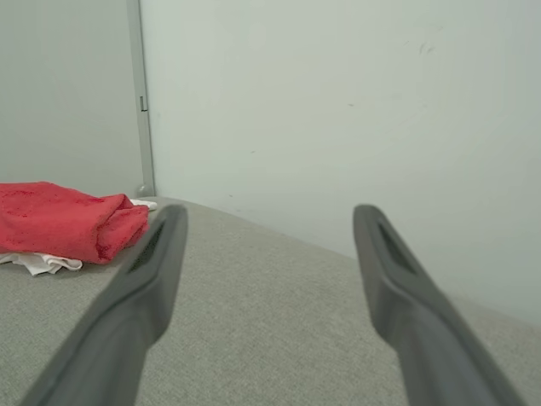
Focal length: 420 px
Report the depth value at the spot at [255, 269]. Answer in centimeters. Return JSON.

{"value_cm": 46.8}

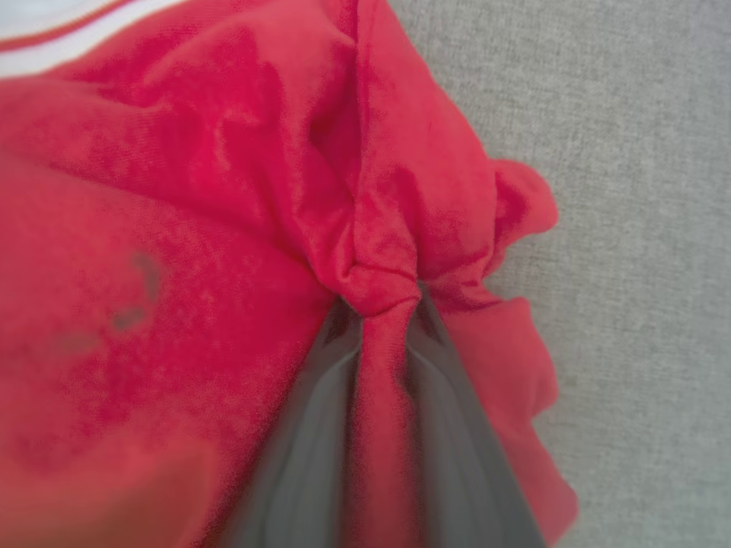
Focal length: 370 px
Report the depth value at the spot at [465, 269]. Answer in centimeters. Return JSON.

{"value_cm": 9.6}

